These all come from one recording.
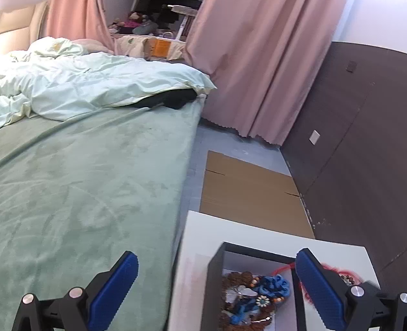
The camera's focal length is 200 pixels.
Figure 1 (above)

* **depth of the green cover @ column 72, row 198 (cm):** 26.2
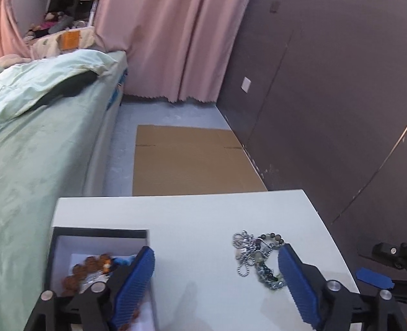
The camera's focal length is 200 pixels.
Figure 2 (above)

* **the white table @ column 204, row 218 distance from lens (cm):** 27.8
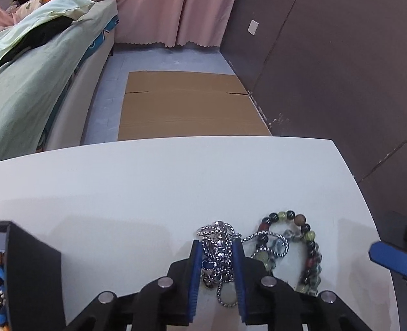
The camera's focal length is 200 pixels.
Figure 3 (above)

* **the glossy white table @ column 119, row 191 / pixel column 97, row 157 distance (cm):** 4.1
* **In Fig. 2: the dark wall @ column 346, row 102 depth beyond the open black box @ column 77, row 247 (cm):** 39.9
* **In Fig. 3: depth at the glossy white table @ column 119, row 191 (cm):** 13.9
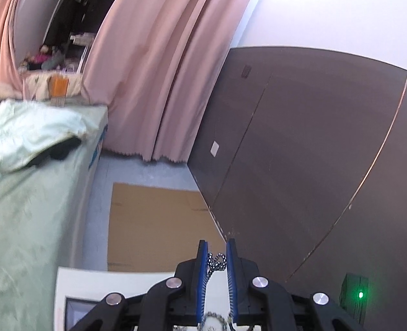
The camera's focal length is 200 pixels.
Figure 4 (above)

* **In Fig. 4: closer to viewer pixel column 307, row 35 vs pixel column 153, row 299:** pixel column 153, row 299
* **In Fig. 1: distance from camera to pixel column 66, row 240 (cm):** 20.6
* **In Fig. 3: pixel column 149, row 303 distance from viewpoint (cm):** 5.8
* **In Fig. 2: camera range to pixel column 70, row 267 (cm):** 17.0
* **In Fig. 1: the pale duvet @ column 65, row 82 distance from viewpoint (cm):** 47.4
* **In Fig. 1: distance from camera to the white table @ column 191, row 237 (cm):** 27.4
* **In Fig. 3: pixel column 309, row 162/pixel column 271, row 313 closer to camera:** pixel column 271, row 313
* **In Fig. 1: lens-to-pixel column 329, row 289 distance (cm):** 6.0
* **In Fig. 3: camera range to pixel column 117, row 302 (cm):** 6.0
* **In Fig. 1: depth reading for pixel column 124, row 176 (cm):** 34.1
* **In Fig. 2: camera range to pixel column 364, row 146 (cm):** 51.0
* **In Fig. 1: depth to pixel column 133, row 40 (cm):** 140.0
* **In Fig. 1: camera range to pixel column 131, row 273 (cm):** 9.2
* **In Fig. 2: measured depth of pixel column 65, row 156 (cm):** 33.5
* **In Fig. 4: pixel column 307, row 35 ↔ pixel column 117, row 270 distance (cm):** 154.8
